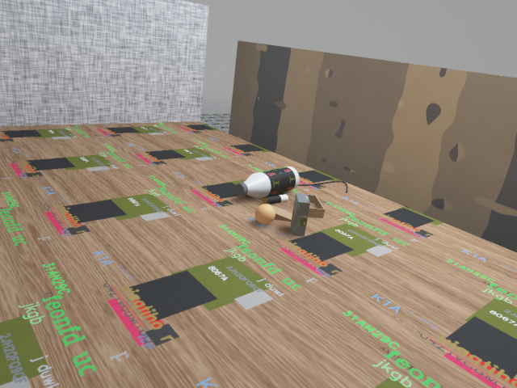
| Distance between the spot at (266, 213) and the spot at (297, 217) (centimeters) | 7 |
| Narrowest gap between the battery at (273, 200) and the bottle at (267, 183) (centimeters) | 1 |
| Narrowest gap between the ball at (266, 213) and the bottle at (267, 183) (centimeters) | 8 |
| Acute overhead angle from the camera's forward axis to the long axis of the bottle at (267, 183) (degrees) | 41 |
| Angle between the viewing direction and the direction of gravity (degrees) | 70 |
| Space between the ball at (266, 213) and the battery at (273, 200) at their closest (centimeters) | 8 |
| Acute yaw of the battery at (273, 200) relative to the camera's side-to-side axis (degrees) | 36 |
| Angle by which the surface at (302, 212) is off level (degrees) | 90 |
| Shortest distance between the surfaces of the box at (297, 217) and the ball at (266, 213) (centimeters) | 4 |
